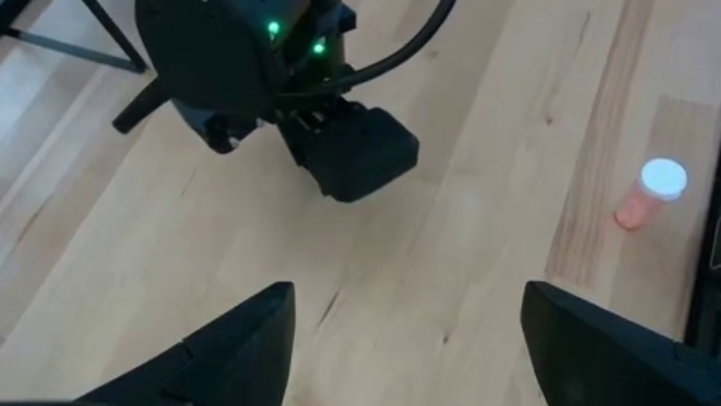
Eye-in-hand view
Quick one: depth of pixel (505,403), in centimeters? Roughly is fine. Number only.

32

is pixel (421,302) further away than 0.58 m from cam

No.

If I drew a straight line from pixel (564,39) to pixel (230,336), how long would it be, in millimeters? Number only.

449

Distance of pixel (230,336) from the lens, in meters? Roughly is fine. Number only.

0.08

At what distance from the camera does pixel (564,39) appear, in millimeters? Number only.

440

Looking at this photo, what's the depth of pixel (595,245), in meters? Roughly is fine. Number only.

0.35

